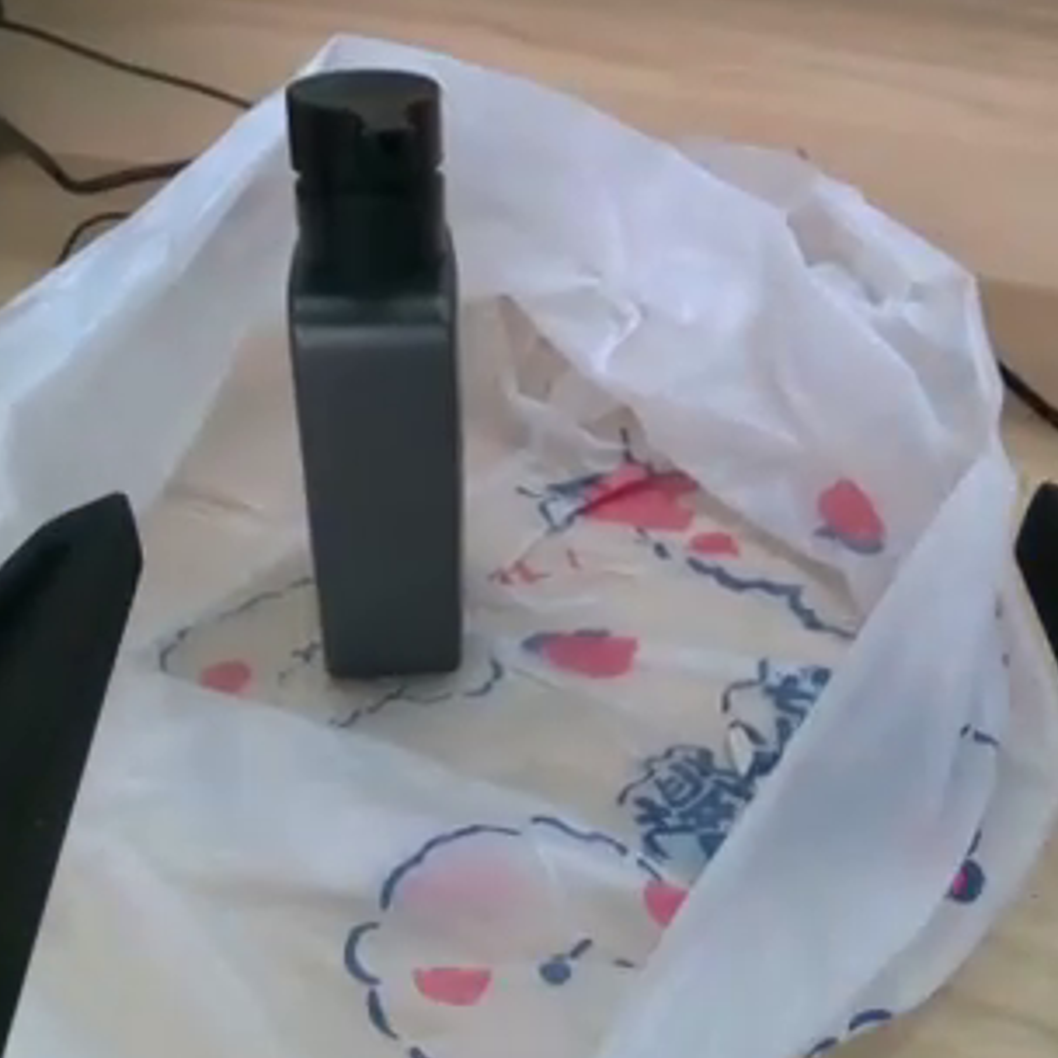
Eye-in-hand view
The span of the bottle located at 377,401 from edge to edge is three centimetres.
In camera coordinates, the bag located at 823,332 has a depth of thirty-four centimetres.
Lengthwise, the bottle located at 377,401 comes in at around fourteen centimetres.
